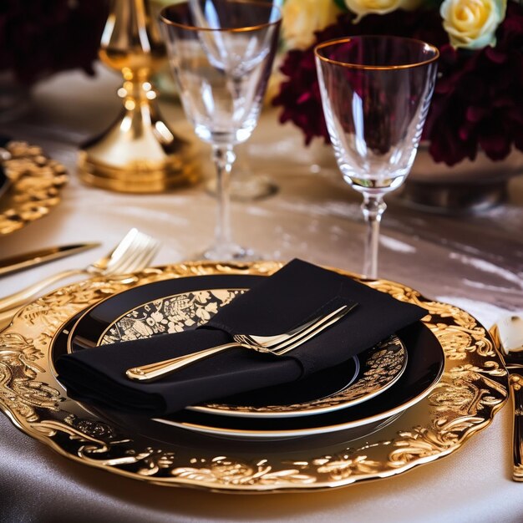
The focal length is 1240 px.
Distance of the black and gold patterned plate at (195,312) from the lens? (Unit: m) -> Roughly 0.856m
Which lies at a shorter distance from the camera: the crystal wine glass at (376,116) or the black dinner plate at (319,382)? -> The black dinner plate
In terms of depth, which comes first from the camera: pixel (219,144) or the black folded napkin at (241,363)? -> The black folded napkin at (241,363)
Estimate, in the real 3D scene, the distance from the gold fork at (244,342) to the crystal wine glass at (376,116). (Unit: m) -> Roughly 0.217m
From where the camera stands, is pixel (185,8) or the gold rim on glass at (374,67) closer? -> The gold rim on glass at (374,67)
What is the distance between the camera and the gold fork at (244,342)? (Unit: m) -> Roughly 0.785m
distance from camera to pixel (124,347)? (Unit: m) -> Roughly 0.753m
